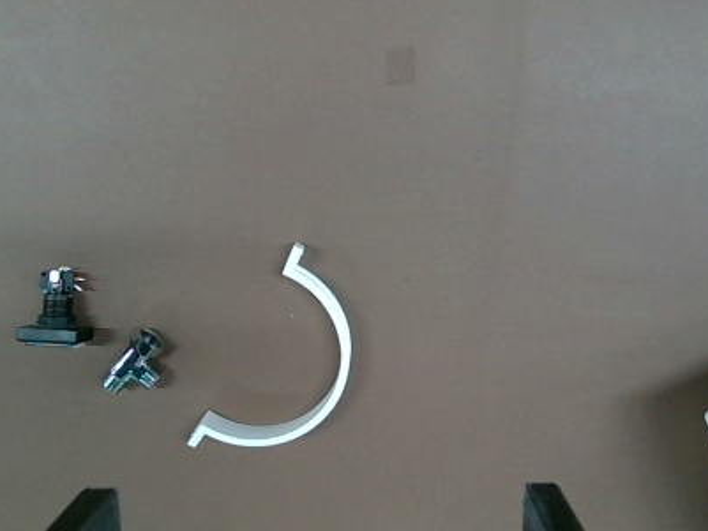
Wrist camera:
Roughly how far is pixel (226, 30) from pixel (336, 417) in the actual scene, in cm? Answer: Just about 34 cm.
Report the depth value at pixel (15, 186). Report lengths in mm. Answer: About 571 mm.
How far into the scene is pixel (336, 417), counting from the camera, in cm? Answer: Pixel (336, 417) sits about 60 cm away.
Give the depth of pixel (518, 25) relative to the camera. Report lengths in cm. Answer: 53 cm from the camera.
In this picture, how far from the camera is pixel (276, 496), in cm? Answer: I'd estimate 61 cm.
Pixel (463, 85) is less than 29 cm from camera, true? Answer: No
